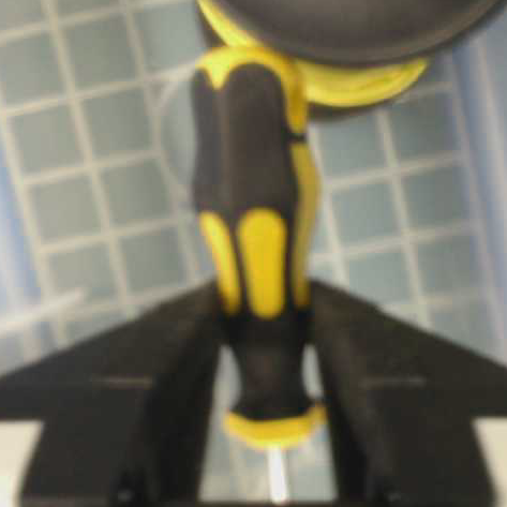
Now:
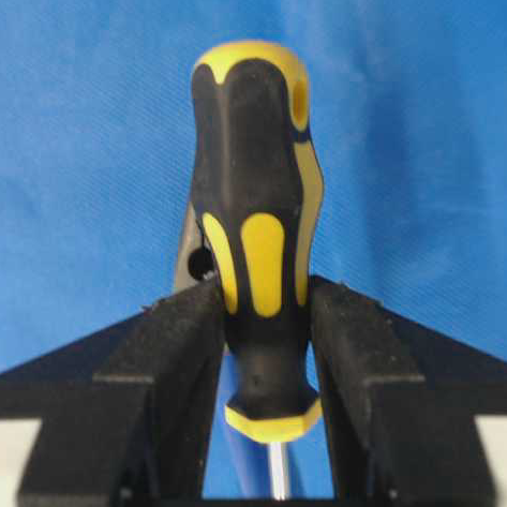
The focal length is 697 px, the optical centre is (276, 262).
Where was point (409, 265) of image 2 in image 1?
out of view
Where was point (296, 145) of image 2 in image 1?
moved
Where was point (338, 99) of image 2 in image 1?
out of view
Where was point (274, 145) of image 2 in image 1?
moved
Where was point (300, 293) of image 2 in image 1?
moved
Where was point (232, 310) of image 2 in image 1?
moved
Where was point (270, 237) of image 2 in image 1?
moved
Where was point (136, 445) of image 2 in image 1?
on the gripper
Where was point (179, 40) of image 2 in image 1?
out of view
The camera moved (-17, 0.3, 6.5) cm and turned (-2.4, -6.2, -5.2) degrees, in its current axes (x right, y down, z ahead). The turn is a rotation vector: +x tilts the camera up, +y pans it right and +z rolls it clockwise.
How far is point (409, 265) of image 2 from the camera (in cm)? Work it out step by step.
In image 1: out of view, so can't triangulate
Depth ≈ 20.7 cm
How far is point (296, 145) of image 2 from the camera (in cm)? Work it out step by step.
In image 1: it moved, so can't triangulate
Depth ≈ 12.5 cm
